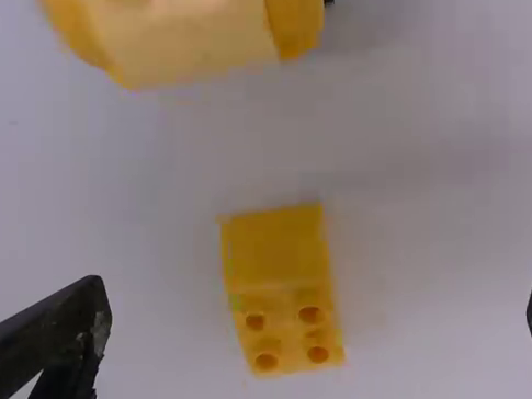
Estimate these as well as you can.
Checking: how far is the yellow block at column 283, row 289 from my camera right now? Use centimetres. That's 12.0 centimeters.
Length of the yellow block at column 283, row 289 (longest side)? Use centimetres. Looks like 5.1 centimeters.
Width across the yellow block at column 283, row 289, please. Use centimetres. Just about 3.0 centimeters.
